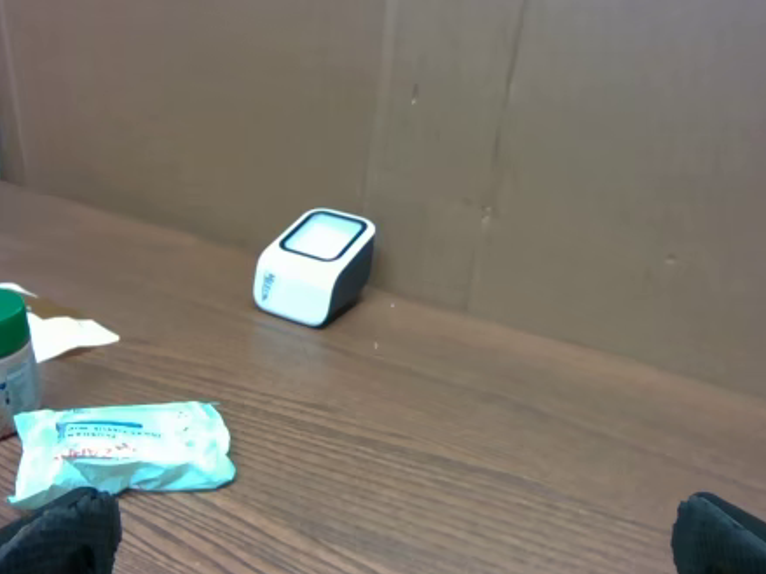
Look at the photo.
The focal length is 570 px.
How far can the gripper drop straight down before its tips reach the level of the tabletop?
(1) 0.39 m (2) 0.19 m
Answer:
(2)
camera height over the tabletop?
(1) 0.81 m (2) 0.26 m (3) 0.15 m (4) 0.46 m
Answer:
(2)
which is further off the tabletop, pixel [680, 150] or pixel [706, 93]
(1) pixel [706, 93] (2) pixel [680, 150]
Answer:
(1)
